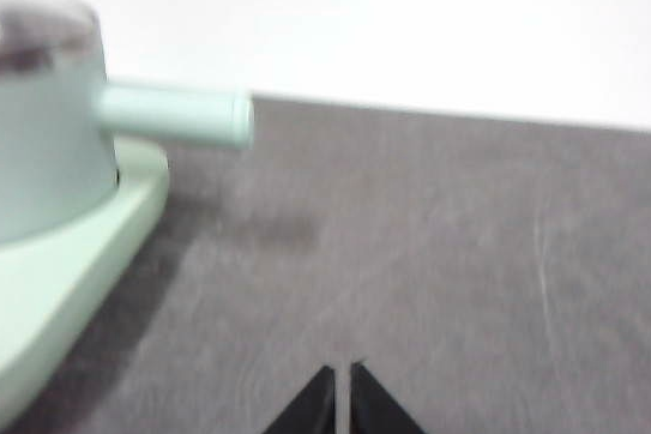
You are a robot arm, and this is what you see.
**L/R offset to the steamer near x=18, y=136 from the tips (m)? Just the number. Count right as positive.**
-0.150

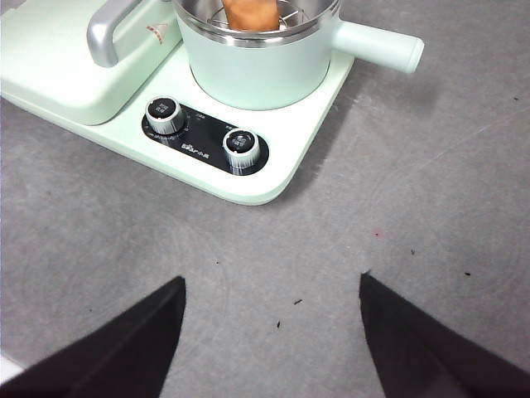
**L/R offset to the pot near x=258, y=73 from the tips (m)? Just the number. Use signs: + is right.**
-0.012

